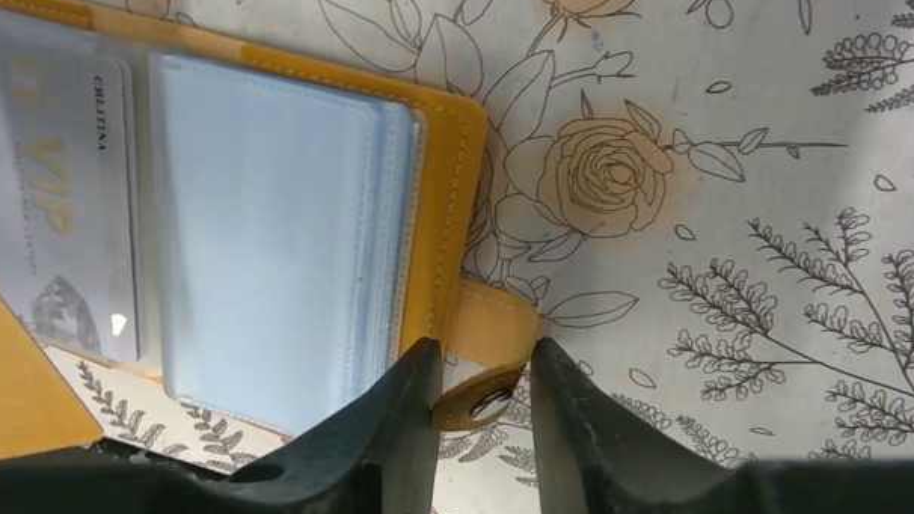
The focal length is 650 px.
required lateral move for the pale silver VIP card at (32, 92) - Left
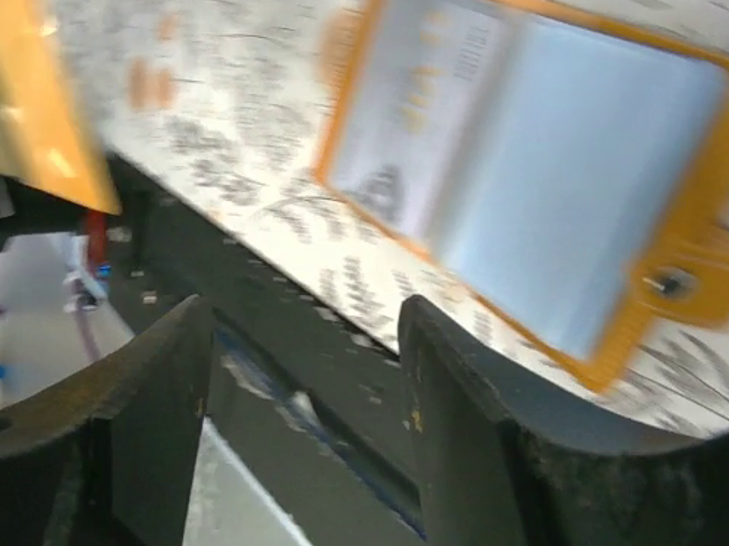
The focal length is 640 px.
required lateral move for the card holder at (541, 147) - Right
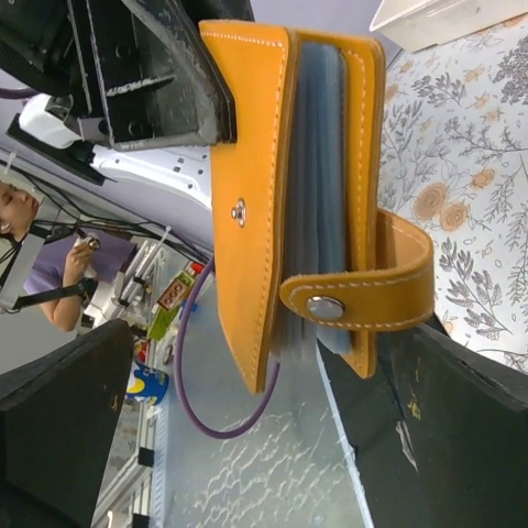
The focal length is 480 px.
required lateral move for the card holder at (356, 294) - Right
